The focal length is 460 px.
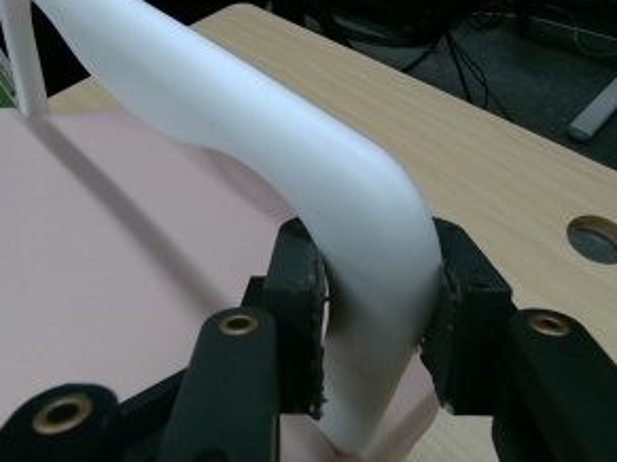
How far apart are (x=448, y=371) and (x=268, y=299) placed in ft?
0.11

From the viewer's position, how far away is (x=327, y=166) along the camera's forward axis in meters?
0.08

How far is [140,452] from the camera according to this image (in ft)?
0.21

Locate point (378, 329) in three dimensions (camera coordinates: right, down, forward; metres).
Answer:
(0.014, 0.019, 0.091)

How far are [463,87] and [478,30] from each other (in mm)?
363

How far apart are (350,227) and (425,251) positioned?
0.01 m

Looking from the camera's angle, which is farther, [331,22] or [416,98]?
[331,22]

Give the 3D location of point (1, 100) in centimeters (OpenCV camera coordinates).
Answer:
(-24.5, -10.4, 37.4)

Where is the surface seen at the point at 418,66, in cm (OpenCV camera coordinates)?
(38.3, -57.0, 157.0)

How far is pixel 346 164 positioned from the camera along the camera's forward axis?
3.29 inches

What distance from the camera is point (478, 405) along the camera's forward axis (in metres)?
0.08

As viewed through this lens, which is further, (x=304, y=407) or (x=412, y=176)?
(x=412, y=176)

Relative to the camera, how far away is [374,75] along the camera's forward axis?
0.52 m

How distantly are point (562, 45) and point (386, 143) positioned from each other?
1516 mm

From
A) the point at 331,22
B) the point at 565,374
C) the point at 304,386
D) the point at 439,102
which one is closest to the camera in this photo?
the point at 565,374

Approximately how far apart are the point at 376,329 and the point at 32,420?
0.190 ft

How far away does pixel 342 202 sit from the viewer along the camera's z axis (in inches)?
3.31

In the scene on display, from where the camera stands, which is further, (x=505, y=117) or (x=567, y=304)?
(x=505, y=117)

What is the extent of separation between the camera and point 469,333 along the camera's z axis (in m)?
0.07

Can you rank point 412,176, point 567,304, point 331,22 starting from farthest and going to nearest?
point 331,22 > point 412,176 > point 567,304

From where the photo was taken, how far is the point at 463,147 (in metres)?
0.44

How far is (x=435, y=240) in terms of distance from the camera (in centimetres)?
8.6

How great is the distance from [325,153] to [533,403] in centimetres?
5.2
